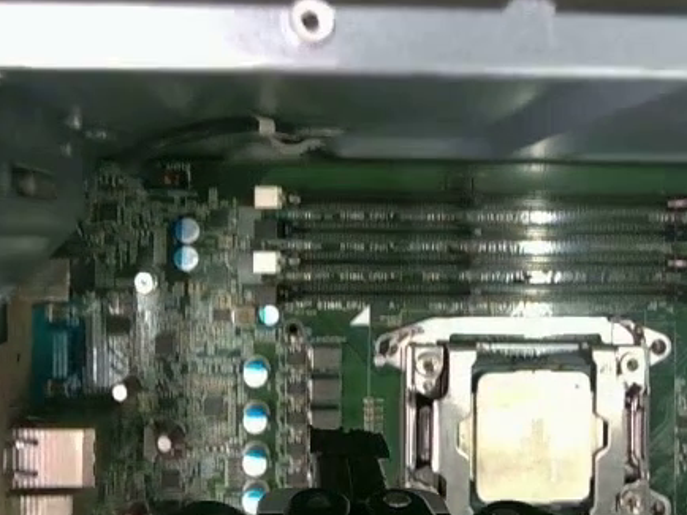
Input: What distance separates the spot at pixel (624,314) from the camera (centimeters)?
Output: Around 22.6 cm
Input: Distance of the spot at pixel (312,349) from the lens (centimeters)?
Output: Around 21.1 cm
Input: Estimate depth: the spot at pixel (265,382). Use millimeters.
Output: Around 215 mm
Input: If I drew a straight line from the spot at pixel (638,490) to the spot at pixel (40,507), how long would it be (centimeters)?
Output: Around 19.4 cm
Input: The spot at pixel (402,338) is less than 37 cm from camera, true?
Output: Yes
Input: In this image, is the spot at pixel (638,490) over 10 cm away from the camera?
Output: Yes
